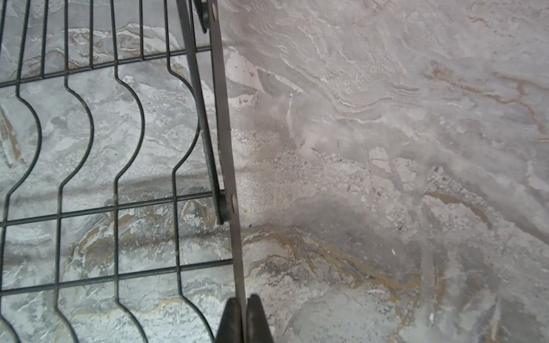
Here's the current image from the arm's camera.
What's the z-distance of point <415, 102> from the camera (cm)?
Answer: 18.2 centimeters
What distance is point <192, 128> from the camera at (cm)?
Answer: 17.1 centimeters
Camera-to-point <292, 222> range (cm)?
Answer: 16.2 centimeters
distance from camera to point <282, 233> (cm)?
Answer: 16.1 centimeters
Determine whether point <310, 162> is located at a distance greater than 41 centimeters from the camera. (yes/no)
Answer: No
